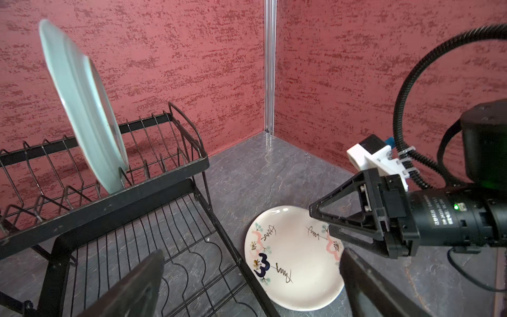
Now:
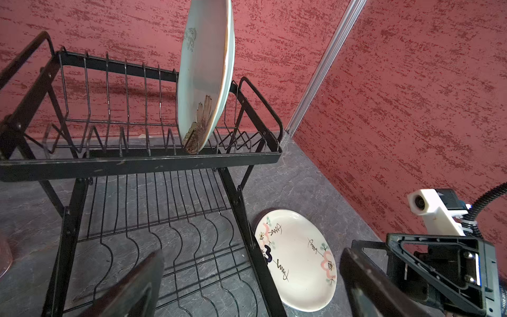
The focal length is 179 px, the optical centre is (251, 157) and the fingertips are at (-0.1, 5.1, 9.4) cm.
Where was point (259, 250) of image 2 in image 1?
[247, 263]
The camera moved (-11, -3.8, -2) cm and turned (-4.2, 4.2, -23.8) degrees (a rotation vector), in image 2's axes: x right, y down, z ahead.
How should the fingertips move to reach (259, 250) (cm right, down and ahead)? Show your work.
In image 1: (247, 263)
Lens distortion: small
Without the rotation = (247, 263) rotated by (4.2, -4.2, 23.8) degrees = (196, 235)
Parallax in x = 196 - 259 = -63 px
Pixels from centre = 196 - 251 = -55 px
Depth = (focal length * move right - pixels from centre * move ahead) / parallax = (179 * (-11) - (-55) * (-2)) / (-63) = (-1969 - 110) / (-63) = -2079 / (-63) = 33.0 cm
Right of the camera ≈ 1.5 cm
Down from the camera ≈ 16.1 cm
From the fingertips = (right, down, depth) - fingertips = (1.5, 16.1, 33.0) - (-0.1, 5.1, 9.4) = (1.6, 11.0, 23.6) cm
Between the fingers? no
